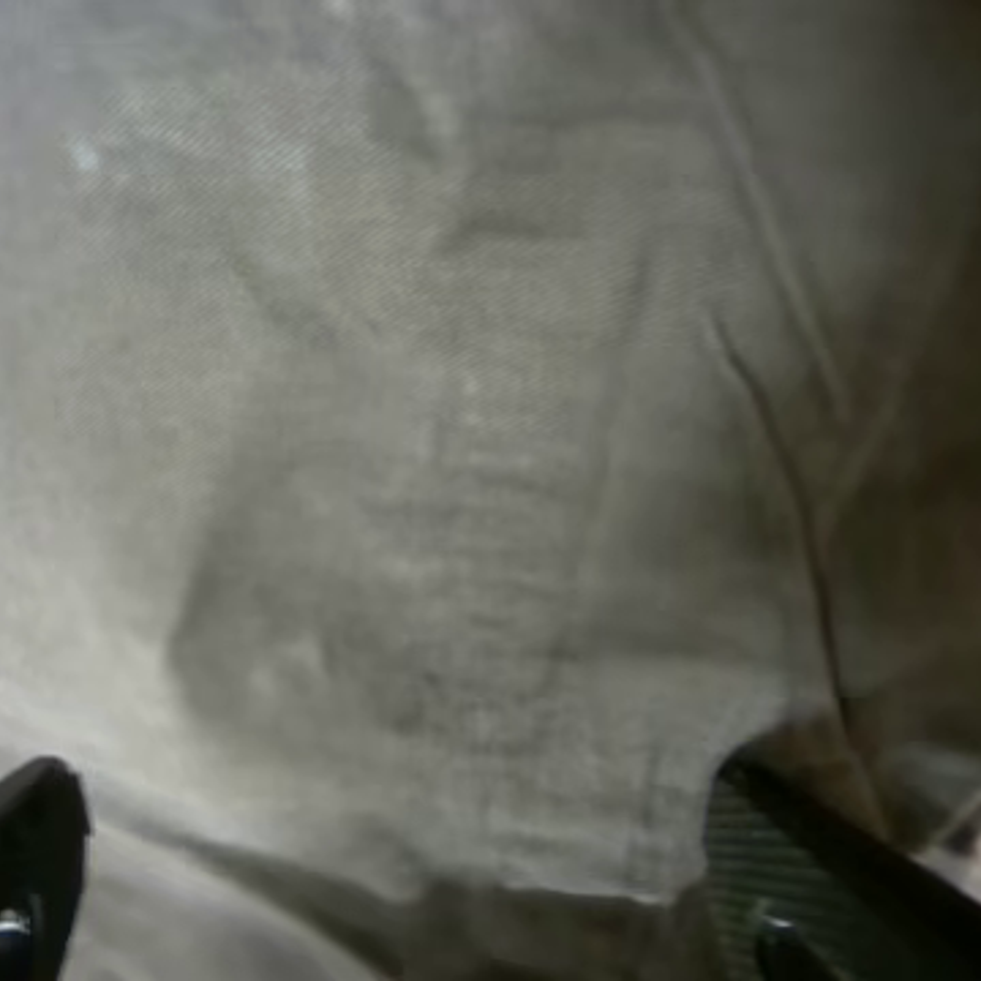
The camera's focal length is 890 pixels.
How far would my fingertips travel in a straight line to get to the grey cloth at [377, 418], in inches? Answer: approx 1.7 inches
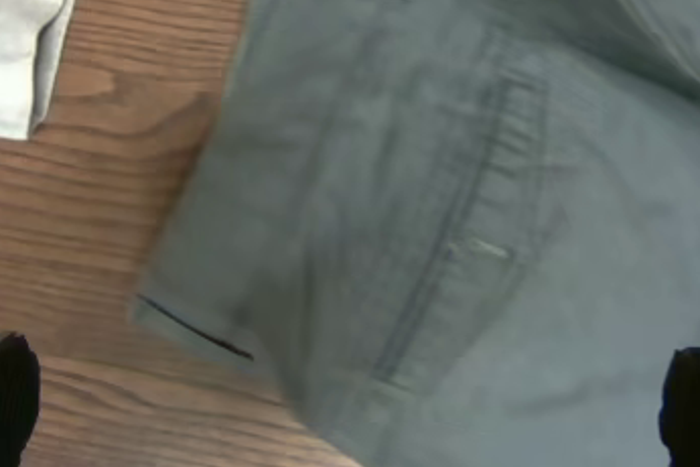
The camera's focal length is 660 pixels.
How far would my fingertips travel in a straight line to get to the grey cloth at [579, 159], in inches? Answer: approx 8.3 inches
